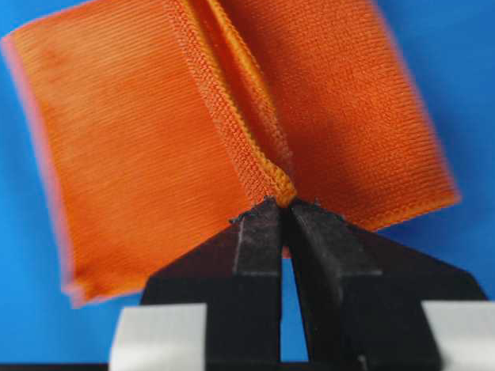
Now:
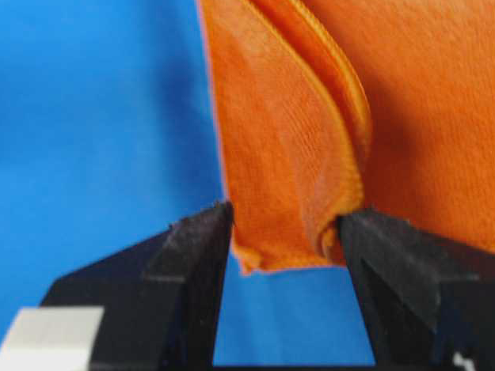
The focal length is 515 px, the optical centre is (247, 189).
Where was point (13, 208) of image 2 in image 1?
out of view
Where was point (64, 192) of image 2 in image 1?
out of view
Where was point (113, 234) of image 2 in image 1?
out of view
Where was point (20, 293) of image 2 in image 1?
out of view
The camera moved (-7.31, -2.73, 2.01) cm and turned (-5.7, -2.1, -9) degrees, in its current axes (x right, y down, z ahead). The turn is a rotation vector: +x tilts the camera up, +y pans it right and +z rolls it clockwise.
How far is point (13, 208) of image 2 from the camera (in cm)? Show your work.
Same point in image 1: out of view, so can't triangulate
Depth by eye: about 22.9 cm
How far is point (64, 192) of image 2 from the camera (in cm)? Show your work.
Same point in image 1: out of view, so can't triangulate
Depth by eye: about 22.5 cm
